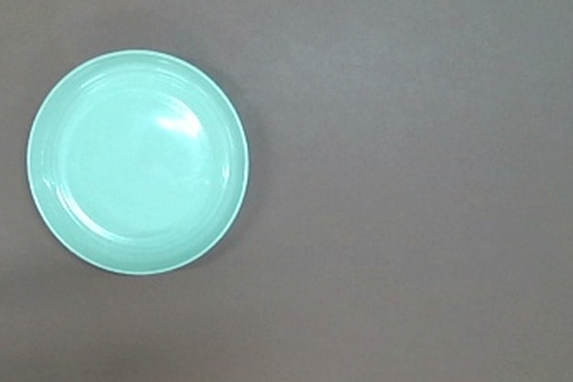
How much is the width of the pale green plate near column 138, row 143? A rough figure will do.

I'd say 20 cm.

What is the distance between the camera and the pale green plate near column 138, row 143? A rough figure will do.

Close to 59 cm.

